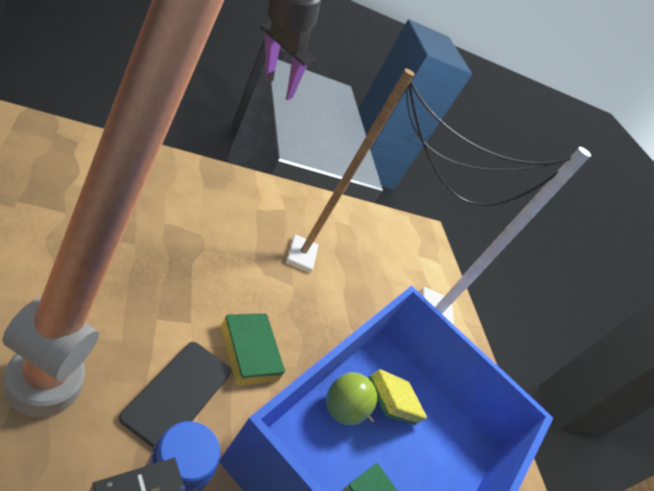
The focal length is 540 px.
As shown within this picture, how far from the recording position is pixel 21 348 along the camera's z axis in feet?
1.863

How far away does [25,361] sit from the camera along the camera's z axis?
0.600 metres

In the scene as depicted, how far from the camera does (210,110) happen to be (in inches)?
100.85

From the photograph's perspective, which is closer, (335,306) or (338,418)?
(338,418)

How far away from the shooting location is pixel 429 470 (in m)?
0.814

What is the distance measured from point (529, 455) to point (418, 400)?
0.182 meters

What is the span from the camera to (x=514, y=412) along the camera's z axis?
2.834 ft

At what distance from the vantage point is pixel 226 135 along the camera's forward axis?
97.65 inches

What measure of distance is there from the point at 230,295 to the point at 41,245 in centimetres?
29.2

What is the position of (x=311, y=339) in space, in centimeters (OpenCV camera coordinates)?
(-2.5, 15.6, 89.7)

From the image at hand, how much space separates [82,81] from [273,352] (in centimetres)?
197.1

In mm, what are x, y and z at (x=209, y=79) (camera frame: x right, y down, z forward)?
(-602, -850, 2755)

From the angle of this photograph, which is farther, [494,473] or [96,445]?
[494,473]

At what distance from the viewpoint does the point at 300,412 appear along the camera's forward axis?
2.585 feet

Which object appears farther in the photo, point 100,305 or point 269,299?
point 269,299

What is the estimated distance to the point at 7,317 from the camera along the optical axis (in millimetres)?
700

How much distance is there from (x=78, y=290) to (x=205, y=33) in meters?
0.283
